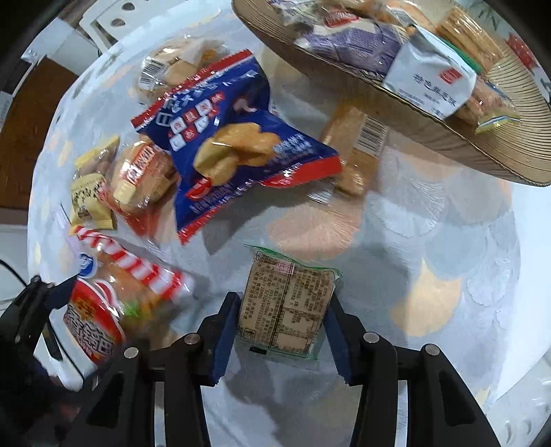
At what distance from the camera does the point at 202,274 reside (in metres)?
0.121

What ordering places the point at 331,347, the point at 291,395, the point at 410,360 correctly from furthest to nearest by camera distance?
the point at 291,395 > the point at 331,347 > the point at 410,360

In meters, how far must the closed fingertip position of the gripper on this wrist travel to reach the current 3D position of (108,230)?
0.150

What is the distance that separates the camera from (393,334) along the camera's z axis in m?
0.103

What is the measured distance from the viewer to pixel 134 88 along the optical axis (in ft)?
0.457

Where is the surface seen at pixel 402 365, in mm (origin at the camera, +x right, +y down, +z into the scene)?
(47, 47, 61)

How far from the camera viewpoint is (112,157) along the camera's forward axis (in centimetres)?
13.9

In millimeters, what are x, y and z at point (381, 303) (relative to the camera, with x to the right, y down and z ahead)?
(58, 34, 105)

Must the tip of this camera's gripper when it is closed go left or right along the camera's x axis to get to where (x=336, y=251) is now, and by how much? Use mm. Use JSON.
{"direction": "right", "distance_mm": 30}

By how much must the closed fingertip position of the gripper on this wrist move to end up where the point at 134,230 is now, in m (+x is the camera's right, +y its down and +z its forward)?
(-0.107, -0.045, 0.002)

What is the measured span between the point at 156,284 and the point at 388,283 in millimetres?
135

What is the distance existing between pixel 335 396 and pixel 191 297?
11.2 centimetres

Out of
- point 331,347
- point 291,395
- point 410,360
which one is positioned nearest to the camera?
point 410,360

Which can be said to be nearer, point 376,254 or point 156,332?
point 376,254

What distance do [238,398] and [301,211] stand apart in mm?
130

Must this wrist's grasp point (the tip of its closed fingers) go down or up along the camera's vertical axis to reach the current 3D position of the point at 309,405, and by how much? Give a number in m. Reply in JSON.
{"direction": "down", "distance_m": 0.071}

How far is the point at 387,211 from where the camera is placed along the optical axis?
4.16 inches

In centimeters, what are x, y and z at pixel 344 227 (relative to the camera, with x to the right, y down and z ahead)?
(3.5, -0.8, 10.9)

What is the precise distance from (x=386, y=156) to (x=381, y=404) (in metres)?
0.121

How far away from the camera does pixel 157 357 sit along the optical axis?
65 millimetres

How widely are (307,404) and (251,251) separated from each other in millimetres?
107

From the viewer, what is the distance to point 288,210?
0.114 m

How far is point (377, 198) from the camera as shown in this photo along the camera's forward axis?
10.7cm

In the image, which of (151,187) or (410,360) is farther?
(151,187)

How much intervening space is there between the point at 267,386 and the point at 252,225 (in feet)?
0.336

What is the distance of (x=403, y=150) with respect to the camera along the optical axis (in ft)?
0.340

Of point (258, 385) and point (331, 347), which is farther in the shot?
point (258, 385)
